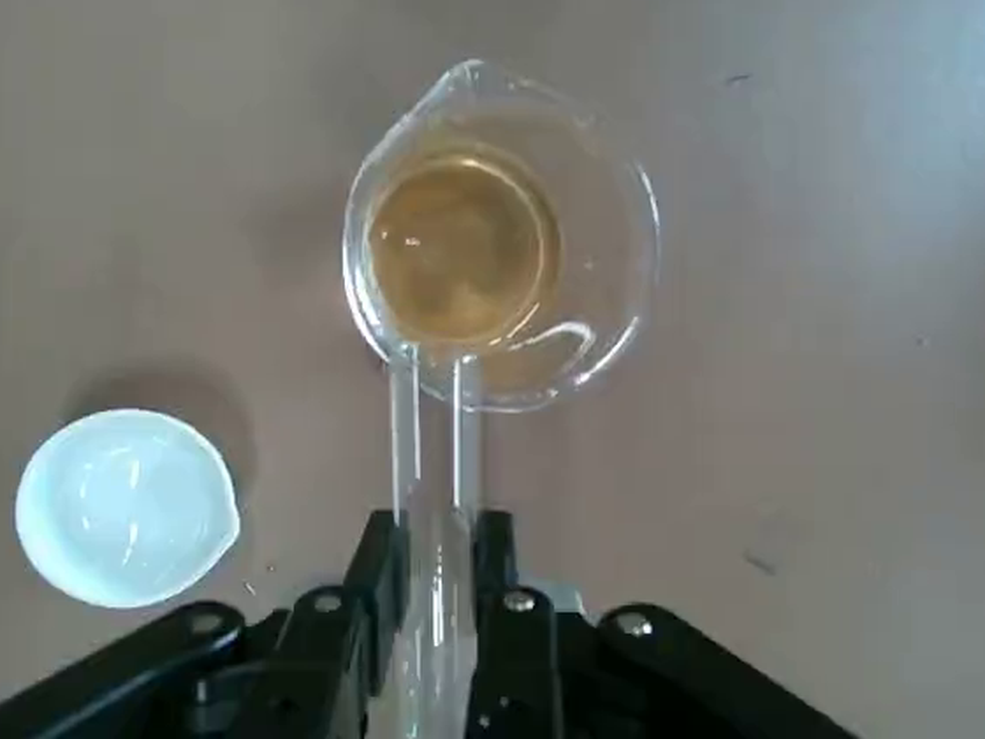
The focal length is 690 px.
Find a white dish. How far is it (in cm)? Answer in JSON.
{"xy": [125, 505], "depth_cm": 22.5}
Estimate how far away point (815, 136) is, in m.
0.284
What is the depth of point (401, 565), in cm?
14.1
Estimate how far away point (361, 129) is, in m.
0.247
